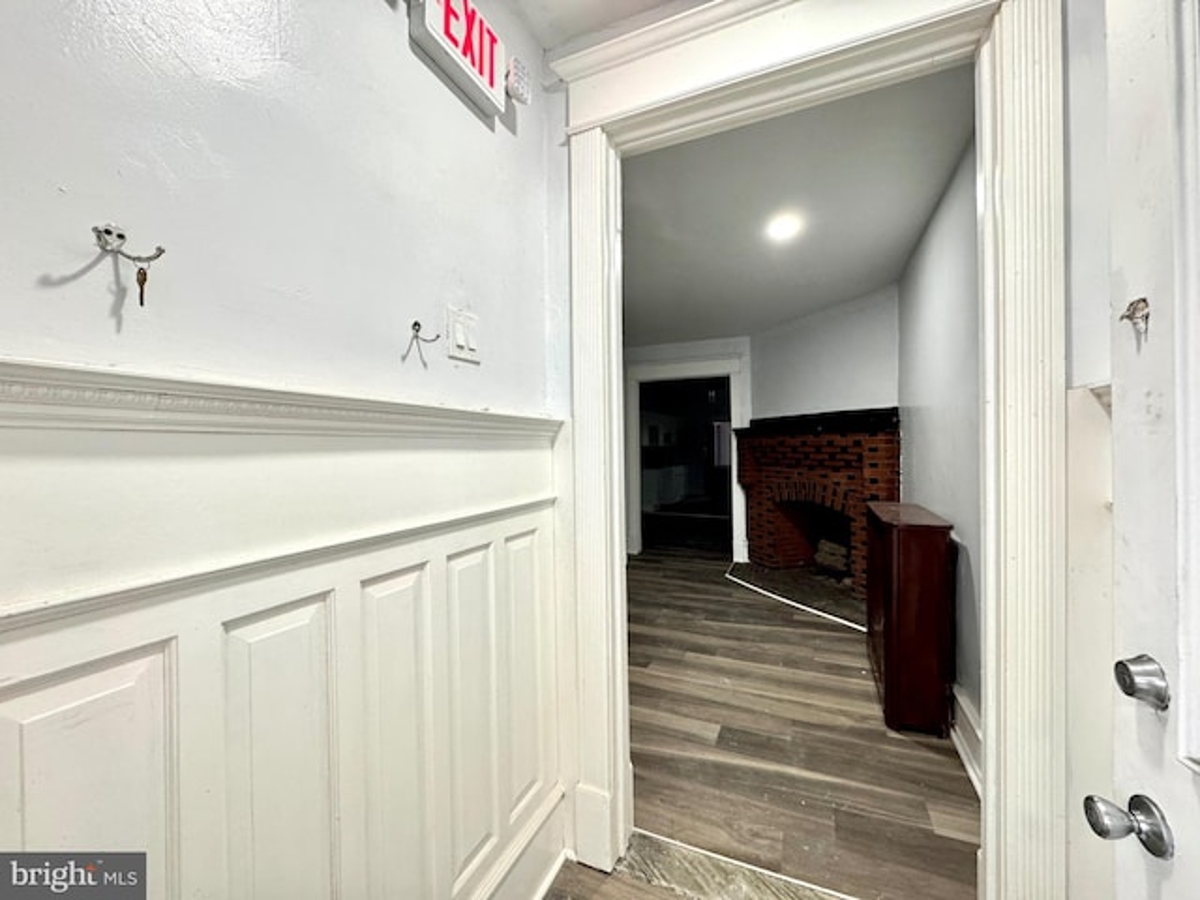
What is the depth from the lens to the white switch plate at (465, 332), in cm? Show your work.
Edges: (461, 308), (464, 362)
Real span parallel to the image plane ≈ 12.2 cm
Span in pixels = √((464 − 461)² + (362 − 308)²) = 54 px
Focal length ≈ 450 px
Distance from the camera = focal length × real span ÷ span in pixels = 450 × 12.2 ÷ 54 = 101.7 cm
